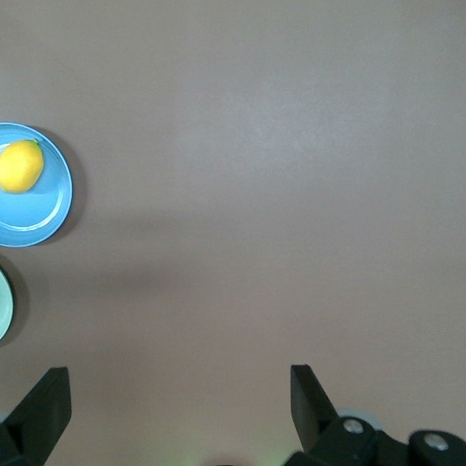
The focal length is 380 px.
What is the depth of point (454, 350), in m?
0.66
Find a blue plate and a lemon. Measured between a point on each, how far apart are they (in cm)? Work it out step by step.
Blue plate: at (15, 220), depth ≈ 63.1 cm
Lemon: at (19, 165), depth ≈ 56.6 cm
Gap across the image ≈ 9.1 cm
Depth gap = 63.1 − 56.6 = 6.5 cm
Distance = √(gap across the image² + depth gap²) = √(9.1² + 6.5²) = 11.2 cm
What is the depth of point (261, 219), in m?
0.63
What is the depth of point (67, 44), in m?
0.59
